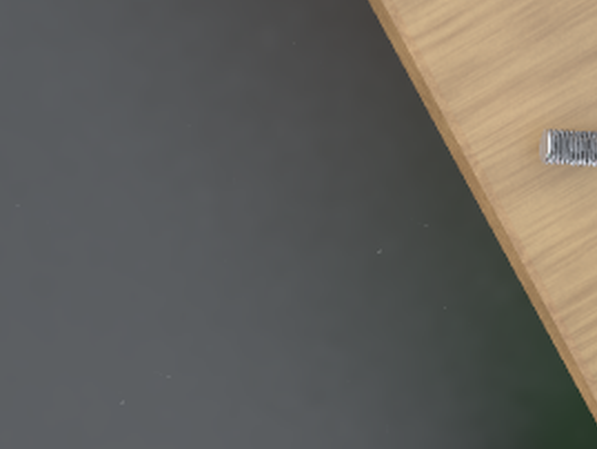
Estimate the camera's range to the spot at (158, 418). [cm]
89.3
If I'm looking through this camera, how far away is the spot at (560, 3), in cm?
24.5
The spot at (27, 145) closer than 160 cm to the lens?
yep
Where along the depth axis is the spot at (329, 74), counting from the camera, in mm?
849
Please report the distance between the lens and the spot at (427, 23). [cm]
24.4
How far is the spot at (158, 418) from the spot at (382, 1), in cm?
69.3
